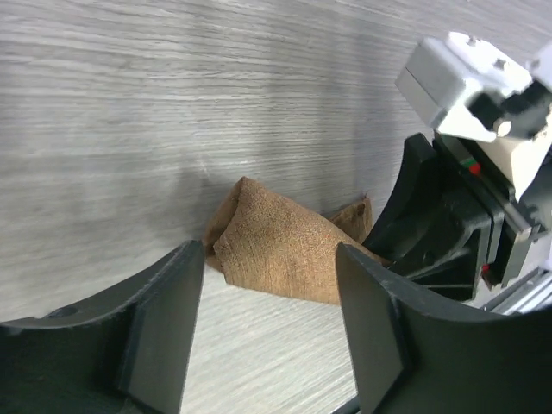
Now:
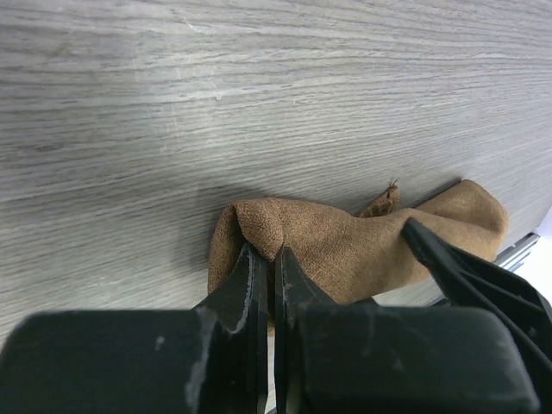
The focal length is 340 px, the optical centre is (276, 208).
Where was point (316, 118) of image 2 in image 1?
[287, 121]
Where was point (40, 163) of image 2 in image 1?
[108, 131]
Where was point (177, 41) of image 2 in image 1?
[189, 64]
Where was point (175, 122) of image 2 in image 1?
[190, 113]
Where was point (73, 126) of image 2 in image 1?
[129, 110]
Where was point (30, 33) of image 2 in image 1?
[111, 55]
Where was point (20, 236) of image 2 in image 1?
[92, 182]
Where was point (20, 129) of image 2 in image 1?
[100, 109]
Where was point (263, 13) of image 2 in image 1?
[239, 50]
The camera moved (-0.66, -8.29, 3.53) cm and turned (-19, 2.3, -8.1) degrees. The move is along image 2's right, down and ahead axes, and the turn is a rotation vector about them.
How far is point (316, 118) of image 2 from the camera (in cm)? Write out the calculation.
Same point in image 1: (287, 121)
Lens distortion: small
With the camera's turn undone = (287, 121) rotated by (19, -2.3, 8.1) degrees = (297, -13)
Parallax in y = -13 - 118 = -131 px
Pixels from centre = -13 - 208 = -221 px
Depth = (focal length · move down - pixels from centre · move ahead) / parallax = (340 · (-8.29) - (-221) · 3.53) / (-131) = (-2818.6 - (-780.13)) / (-131) = -2038.47 / (-131) = 15.6 cm
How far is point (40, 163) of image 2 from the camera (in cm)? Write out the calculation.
Same point in image 1: (108, 131)
Lens distortion: small
With the camera's turn undone = (108, 131) rotated by (19, -2.3, 8.1) degrees = (85, -36)
Parallax in y = -36 - 163 = -199 px
Pixels from centre = -36 - 208 = -244 px
Depth = (focal length · move down - pixels from centre · move ahead) / parallax = (340 · (-8.29) - (-244) · 3.53) / (-199) = (-2818.6 - (-861.32)) / (-199) = -1957.28 / (-199) = 9.8 cm
